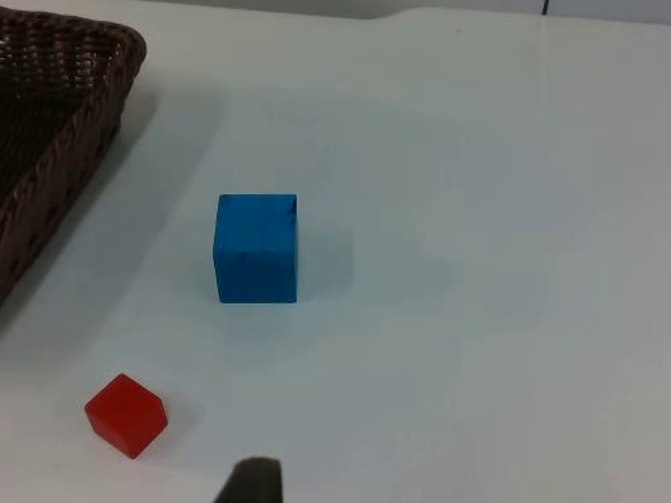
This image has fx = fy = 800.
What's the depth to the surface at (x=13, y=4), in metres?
0.745 m
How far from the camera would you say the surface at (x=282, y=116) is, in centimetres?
64.0 cm
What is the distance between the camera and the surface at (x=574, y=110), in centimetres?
64.9 cm
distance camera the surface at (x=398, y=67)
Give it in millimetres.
688 mm
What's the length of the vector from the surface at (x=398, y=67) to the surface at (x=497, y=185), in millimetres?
161 mm
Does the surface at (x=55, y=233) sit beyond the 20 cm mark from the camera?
yes
